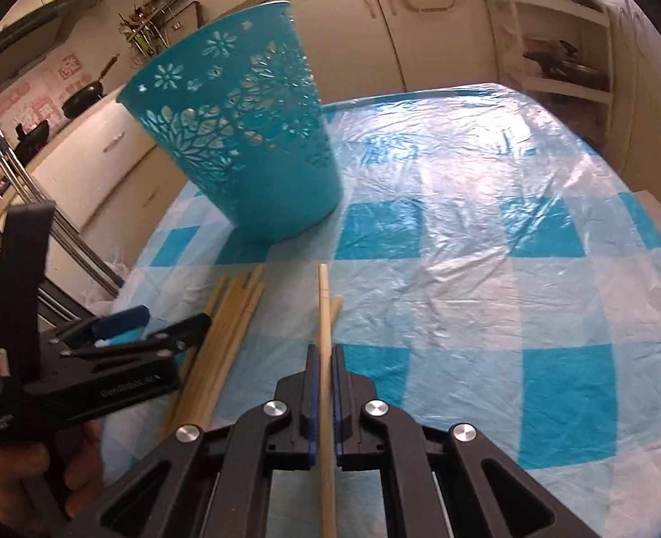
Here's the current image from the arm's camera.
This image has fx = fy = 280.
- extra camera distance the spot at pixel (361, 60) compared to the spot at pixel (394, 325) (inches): 26.7
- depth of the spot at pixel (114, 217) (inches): 35.7
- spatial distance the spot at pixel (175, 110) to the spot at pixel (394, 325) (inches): 6.5
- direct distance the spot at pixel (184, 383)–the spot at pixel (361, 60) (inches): 43.1
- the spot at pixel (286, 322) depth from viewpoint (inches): 6.4
